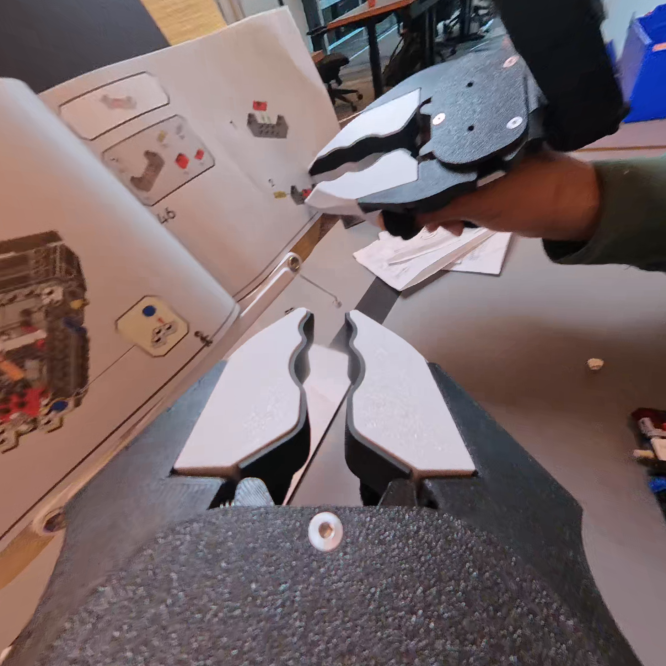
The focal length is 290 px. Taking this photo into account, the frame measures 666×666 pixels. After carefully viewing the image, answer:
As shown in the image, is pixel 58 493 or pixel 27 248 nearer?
pixel 27 248

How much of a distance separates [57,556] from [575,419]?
20.00 inches

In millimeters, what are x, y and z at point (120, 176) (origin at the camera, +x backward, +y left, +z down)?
(-145, 107, -79)

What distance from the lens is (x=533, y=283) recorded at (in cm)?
33.6

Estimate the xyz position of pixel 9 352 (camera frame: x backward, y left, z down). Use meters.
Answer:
(-0.112, 0.128, 0.008)

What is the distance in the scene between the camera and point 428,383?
8.6 centimetres

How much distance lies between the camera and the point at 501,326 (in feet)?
1.029

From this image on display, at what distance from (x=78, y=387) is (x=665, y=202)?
1.074ft

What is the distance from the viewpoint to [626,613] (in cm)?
17.2

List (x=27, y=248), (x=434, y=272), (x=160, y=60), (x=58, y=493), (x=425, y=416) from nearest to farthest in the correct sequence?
(x=425, y=416) → (x=27, y=248) → (x=58, y=493) → (x=160, y=60) → (x=434, y=272)

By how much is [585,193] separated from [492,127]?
8.1cm

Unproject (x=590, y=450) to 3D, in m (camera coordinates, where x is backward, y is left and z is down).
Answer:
(-0.226, -0.203, 0.092)

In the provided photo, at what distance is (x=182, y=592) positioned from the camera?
4.2 cm

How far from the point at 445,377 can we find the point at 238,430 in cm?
6.2

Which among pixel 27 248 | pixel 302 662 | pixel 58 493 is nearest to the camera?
pixel 302 662

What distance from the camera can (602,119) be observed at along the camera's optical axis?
142mm

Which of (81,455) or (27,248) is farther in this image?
(81,455)

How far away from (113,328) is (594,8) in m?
0.227

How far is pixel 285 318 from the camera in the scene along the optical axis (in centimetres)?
11.6

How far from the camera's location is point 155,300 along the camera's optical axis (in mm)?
140

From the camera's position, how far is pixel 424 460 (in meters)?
0.065

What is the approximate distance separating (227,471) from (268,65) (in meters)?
0.258

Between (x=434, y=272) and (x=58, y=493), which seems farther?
(x=434, y=272)
